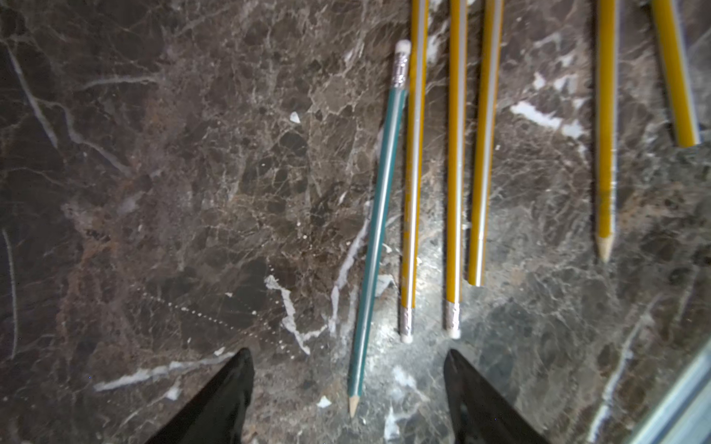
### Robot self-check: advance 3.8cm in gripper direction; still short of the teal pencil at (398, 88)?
Yes.

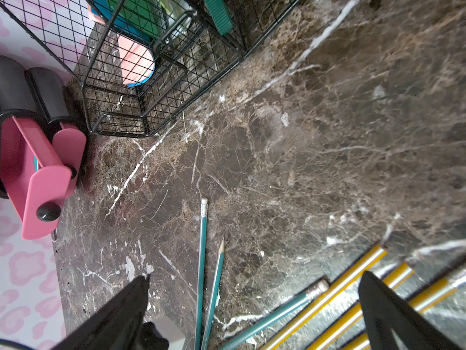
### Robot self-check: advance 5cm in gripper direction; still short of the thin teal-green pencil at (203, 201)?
Yes.

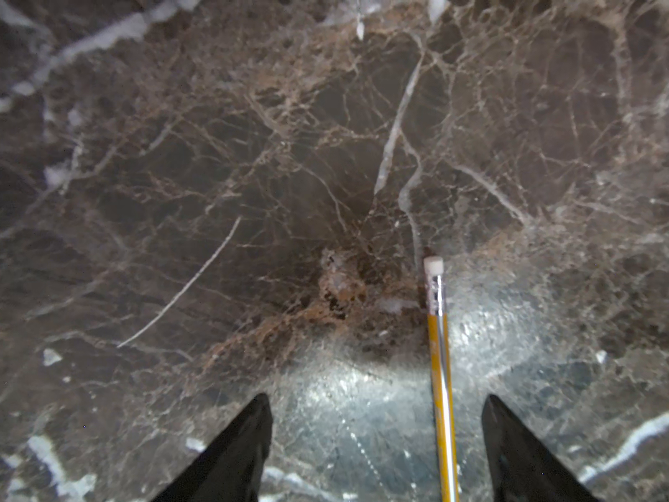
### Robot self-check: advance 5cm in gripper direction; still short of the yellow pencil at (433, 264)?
No.

